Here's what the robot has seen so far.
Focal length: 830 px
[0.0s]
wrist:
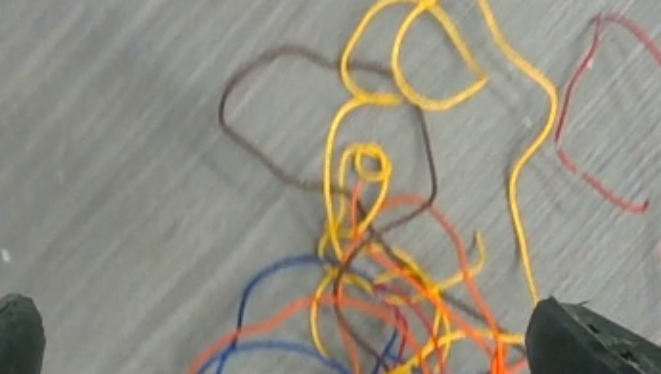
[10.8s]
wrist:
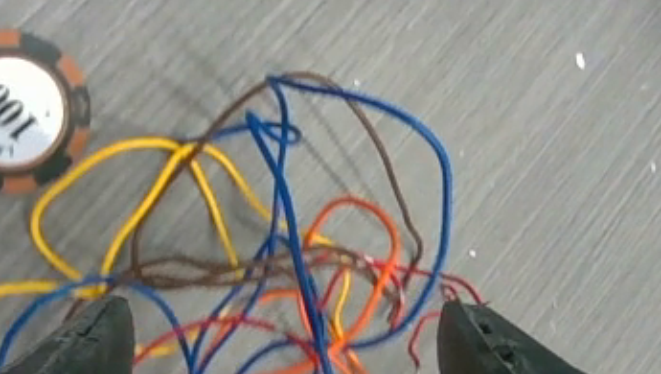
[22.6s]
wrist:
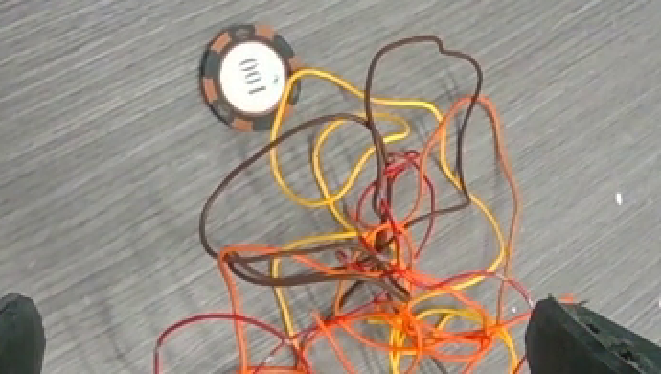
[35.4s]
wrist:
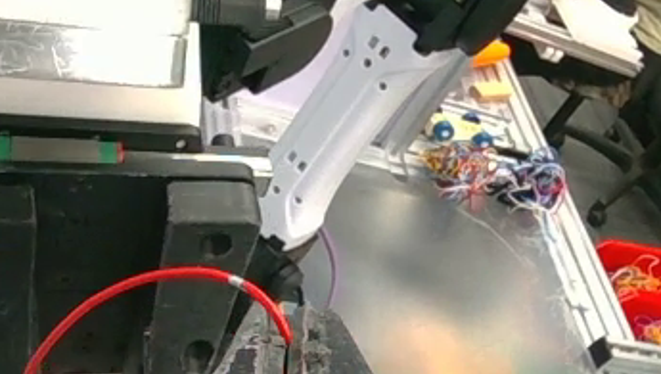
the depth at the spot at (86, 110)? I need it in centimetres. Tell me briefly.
Roughly 18.8 cm from the viewpoint.
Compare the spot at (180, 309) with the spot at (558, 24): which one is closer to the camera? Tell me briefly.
The spot at (180, 309), it seems.
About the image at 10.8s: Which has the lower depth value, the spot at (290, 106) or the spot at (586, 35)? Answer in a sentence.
The spot at (290, 106) sits closer.
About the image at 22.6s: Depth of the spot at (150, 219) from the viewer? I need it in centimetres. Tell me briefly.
30.0 cm or so.
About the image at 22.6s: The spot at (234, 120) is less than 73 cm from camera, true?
Yes
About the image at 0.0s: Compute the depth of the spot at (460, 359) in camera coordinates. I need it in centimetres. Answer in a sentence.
Its depth is about 33.6 cm.
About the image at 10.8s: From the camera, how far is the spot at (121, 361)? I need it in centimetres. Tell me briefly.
Close to 12.9 cm.
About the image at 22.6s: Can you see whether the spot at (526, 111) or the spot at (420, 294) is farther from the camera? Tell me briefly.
The spot at (526, 111).
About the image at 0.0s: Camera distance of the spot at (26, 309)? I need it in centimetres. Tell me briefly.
Depth: 13.9 cm.
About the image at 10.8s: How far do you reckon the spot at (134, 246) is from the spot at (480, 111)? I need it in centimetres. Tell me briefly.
~12.6 cm
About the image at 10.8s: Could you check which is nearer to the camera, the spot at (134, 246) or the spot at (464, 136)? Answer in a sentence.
The spot at (134, 246) sits closer.
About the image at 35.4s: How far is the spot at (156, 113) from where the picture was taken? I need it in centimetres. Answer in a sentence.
It's 19.2 cm away.
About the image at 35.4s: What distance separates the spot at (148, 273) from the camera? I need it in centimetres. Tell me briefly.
Roughly 19.6 cm from the viewpoint.
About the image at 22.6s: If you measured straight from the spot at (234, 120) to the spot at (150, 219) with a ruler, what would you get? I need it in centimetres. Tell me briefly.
About 4.9 cm, straight-line.
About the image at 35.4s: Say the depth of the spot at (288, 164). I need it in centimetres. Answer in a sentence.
It's 61.4 cm away.
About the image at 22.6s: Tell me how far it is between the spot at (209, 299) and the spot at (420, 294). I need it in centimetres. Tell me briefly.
8.2 cm or so.
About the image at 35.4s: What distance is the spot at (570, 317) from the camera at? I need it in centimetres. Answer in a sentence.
It's 98.6 cm away.
